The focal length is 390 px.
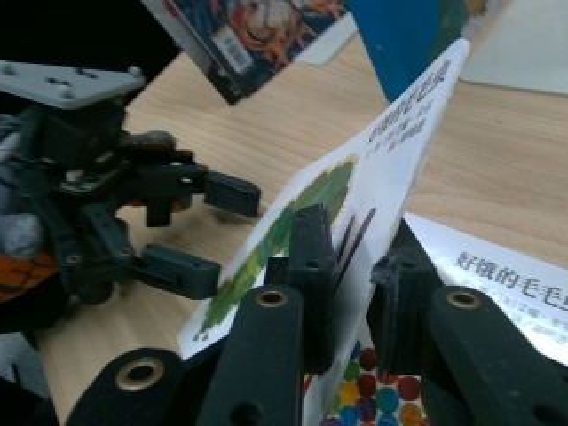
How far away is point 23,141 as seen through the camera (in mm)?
208

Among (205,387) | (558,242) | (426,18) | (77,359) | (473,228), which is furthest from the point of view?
(77,359)

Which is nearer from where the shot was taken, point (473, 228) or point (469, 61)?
point (473, 228)

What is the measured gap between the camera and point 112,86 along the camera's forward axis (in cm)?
22.6

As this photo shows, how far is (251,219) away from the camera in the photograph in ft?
0.932

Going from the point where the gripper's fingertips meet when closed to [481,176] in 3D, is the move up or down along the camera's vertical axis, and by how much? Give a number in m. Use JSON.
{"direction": "up", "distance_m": 0.026}

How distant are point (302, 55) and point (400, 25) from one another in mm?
172

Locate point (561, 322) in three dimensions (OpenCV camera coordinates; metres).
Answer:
(0.107, 0.042, 0.141)

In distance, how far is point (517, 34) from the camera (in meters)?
0.248

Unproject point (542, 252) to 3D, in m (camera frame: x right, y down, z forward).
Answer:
(0.118, 0.018, 0.167)

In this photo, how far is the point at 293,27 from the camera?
0.375 metres

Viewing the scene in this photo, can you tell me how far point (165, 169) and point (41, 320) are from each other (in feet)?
0.587

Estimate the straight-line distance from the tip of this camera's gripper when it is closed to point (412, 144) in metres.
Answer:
0.034

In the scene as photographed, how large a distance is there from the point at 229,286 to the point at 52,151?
124mm

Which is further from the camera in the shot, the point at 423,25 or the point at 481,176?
the point at 423,25

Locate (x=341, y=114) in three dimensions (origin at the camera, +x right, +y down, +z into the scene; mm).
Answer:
(46, -77, 299)

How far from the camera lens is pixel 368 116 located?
282 mm

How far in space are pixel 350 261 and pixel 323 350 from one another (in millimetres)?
25

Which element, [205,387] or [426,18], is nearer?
[205,387]

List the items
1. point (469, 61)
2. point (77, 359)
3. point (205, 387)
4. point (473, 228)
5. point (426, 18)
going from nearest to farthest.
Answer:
1. point (205, 387)
2. point (473, 228)
3. point (426, 18)
4. point (469, 61)
5. point (77, 359)

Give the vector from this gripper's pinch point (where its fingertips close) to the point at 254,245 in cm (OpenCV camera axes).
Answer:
(-3.5, 1.5, 14.1)

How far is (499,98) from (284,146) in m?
0.158

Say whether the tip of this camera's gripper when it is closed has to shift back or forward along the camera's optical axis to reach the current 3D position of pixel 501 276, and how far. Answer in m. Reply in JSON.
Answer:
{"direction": "forward", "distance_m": 0.049}

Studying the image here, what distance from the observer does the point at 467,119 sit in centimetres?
23.2

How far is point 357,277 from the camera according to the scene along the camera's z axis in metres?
0.087

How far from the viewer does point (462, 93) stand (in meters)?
0.246

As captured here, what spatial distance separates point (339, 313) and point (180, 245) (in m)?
0.245
